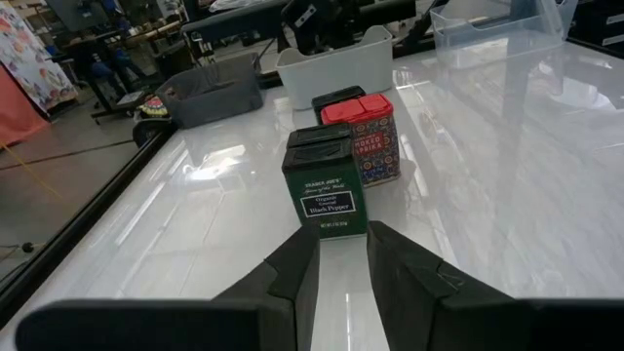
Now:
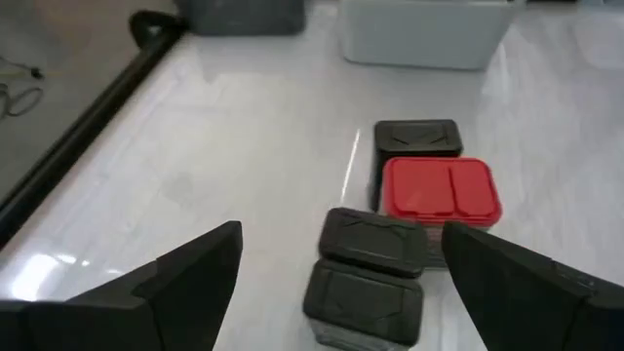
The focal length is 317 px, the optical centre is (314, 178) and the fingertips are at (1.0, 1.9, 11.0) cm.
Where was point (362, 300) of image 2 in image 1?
[316, 153]
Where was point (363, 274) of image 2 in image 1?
[315, 145]
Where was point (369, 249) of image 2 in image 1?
[316, 136]
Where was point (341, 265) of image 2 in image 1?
[301, 146]
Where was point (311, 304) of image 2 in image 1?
[286, 163]
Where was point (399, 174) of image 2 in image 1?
[329, 109]
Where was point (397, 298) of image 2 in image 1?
[336, 146]
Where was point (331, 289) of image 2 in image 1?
[297, 155]
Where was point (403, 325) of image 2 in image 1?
[341, 153]
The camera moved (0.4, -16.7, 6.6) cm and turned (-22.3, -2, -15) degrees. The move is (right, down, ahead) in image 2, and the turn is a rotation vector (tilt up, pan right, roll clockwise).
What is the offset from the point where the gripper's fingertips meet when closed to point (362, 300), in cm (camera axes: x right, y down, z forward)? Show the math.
Same point in image 1: (316, 153)
Lens distortion: small
Without the rotation = (316, 153) rotated by (22.3, 2, 15) degrees = (353, 22)
Shift in y = 22 - 300 = -278 px
Pixels from centre = 22 - 178 = -156 px
Depth = (focal length * move down - pixels from centre * move ahead) / shift = (317 * (-16.7) - (-156) * 6.6) / (-278) = (-5293.9 - (-1029.6)) / (-278) = -4264.3 / (-278) = 15.3 cm
Right of the camera = (x - centre x) * depth / focal length = (362 - 314) * 15.3 / 317 = 2.3 cm
Down from the camera = (y - centre y) * depth / focal length = (300 - 178) * 15.3 / 317 = 5.9 cm
Offset = (right, down, depth) - fingertips = (2.3, 5.9, 15.3) - (1.0, 1.9, 11.0) = (1.3, 4.0, 4.3) cm
Would the fingertips close on that exact spot? no
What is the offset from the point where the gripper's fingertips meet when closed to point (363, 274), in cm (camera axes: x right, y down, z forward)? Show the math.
Same point in image 1: (315, 145)
Lens distortion: small
Without the rotation = (315, 145) rotated by (22.3, 2, 15) degrees = (354, 12)
Shift in y = 12 - 274 = -262 px
Pixels from centre = 12 - 178 = -166 px
Depth = (focal length * move down - pixels from centre * move ahead) / shift = (317 * (-16.7) - (-166) * 6.6) / (-262) = (-5293.9 - (-1095.6)) / (-262) = -4198.3 / (-262) = 16.0 cm
Right of the camera = (x - centre x) * depth / focal length = (363 - 314) * 16.0 / 317 = 2.5 cm
Down from the camera = (y - centre y) * depth / focal length = (274 - 178) * 16.0 / 317 = 4.8 cm
Offset = (right, down, depth) - fingertips = (2.5, 4.8, 16.0) - (1.0, 1.9, 11.0) = (1.5, 2.9, 5.0) cm
Would the fingertips close on that exact spot? no
